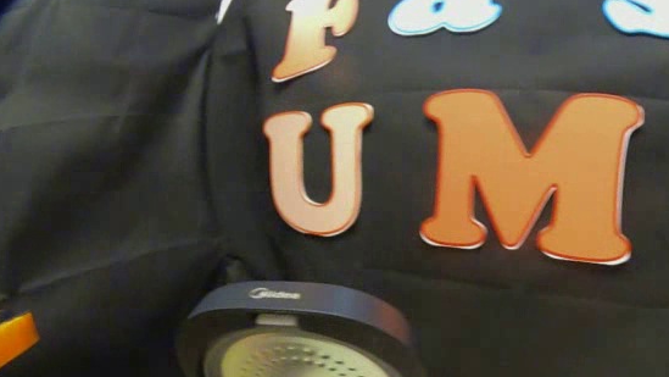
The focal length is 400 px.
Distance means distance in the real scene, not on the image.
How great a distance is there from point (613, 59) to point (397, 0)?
1.621 feet

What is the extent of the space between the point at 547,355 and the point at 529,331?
64mm

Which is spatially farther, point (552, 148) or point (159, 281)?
point (159, 281)

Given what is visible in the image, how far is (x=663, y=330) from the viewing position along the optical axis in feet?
1.355

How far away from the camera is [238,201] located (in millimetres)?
1161

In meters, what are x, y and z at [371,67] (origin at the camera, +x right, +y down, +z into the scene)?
(0.059, -0.301, 0.822)

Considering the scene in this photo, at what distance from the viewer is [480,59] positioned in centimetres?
66.0

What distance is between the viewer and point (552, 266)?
55.3 centimetres

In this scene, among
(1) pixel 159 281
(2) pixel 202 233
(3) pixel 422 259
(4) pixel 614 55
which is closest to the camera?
(4) pixel 614 55

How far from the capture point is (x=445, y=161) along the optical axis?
2.263 feet

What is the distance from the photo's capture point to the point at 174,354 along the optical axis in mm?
958

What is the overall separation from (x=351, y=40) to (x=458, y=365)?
849 mm

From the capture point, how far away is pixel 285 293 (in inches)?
10.12

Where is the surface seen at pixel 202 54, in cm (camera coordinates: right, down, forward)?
(-47.7, -51.3, 118.0)

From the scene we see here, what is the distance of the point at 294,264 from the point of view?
3.237 ft

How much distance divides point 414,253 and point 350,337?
51.5 centimetres

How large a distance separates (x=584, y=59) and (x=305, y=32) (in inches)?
27.37

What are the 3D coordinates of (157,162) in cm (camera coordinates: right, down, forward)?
(-51.3, -10.7, 102.6)

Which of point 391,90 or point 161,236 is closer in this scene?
point 391,90

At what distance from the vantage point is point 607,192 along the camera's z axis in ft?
1.630

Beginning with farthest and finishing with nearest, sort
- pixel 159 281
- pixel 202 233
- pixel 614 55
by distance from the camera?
pixel 202 233, pixel 159 281, pixel 614 55

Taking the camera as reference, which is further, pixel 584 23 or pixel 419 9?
pixel 419 9

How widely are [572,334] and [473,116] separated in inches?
18.90
